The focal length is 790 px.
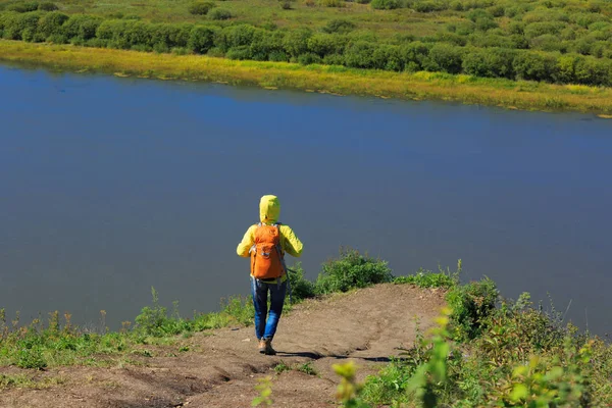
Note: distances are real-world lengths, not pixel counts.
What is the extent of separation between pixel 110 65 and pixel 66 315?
2552cm

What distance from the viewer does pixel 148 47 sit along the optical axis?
37.4 metres

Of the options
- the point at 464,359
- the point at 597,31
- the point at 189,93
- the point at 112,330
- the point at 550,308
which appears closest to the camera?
the point at 464,359

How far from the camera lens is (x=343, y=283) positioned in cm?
1109

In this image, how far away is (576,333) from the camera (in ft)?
30.9

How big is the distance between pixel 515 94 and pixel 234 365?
2679cm

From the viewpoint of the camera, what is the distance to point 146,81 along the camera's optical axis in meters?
30.4

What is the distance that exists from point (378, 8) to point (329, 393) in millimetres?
54624

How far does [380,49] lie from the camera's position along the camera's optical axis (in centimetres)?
3522

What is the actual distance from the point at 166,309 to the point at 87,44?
30601 mm

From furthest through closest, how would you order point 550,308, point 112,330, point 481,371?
point 550,308 > point 112,330 > point 481,371

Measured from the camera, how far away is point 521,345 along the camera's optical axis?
677cm

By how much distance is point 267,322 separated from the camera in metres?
7.66

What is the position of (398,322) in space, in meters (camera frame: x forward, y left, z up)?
(9.78, -1.14, -1.47)

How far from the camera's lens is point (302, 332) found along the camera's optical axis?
29.6 ft

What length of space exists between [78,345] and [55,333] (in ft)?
3.19

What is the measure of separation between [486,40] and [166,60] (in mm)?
16439

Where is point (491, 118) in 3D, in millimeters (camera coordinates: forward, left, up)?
(27031, -6326, 2910)

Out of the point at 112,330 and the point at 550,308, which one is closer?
the point at 112,330

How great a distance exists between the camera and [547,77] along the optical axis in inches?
1375

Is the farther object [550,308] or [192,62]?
[192,62]

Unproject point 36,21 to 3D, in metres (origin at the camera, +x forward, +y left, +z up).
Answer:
(40.12, 13.68, 9.23)

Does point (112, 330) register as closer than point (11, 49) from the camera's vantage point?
Yes
